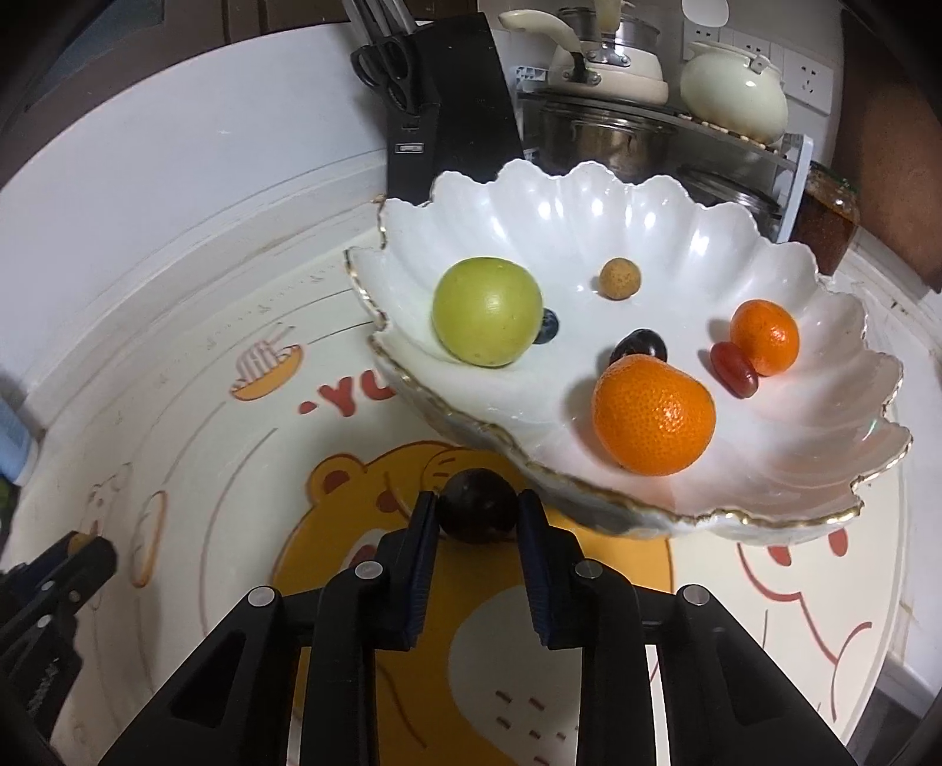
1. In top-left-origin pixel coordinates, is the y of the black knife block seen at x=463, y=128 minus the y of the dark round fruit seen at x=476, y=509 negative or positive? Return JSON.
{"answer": "negative"}
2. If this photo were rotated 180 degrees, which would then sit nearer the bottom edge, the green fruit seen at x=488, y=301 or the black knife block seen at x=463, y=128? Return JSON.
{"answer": "the black knife block"}
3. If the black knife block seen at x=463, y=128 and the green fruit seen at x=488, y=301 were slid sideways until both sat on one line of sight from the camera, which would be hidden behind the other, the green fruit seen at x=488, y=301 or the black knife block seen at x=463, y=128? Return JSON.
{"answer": "the black knife block"}
